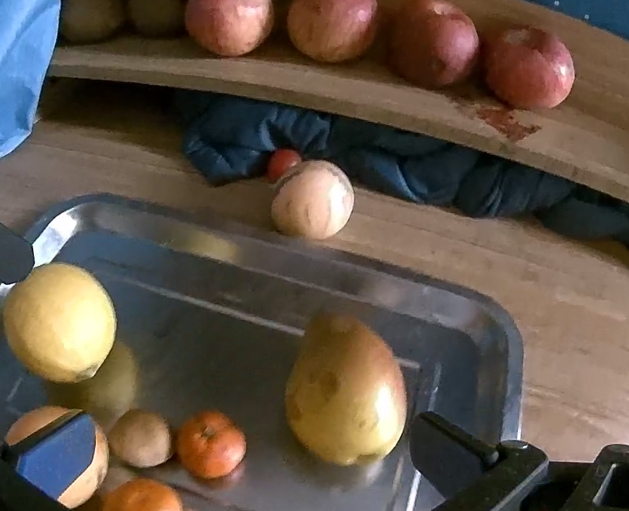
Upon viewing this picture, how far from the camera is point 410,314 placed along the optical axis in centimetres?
27.6

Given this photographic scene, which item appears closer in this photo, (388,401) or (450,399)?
(388,401)

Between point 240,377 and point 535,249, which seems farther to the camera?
point 535,249

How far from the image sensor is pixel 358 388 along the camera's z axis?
0.190 meters

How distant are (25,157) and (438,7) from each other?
1.139 feet

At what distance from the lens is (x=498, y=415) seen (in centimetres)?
22.5

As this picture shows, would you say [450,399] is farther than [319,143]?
No

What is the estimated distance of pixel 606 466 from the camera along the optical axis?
78 mm

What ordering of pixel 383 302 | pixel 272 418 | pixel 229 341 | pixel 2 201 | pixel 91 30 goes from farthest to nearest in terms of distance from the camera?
1. pixel 91 30
2. pixel 2 201
3. pixel 383 302
4. pixel 229 341
5. pixel 272 418

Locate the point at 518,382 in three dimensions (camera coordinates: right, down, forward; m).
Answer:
(0.109, 0.063, 0.237)

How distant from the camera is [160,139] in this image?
38.4 cm

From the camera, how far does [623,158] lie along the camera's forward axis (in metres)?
0.304

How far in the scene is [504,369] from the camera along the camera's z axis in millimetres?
243

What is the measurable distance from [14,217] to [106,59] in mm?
145

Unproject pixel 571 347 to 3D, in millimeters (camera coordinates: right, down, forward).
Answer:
(160, 52, 270)

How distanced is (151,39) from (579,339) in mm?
390

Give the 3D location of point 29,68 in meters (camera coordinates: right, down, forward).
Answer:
(-0.226, -0.161, 0.335)

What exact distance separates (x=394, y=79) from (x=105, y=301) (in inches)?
9.63

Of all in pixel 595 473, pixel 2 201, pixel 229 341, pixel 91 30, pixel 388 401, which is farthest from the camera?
pixel 91 30

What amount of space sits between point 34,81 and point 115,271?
0.203m

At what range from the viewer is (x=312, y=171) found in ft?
0.961

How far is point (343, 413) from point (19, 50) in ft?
1.178

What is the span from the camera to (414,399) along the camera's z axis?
0.789 ft
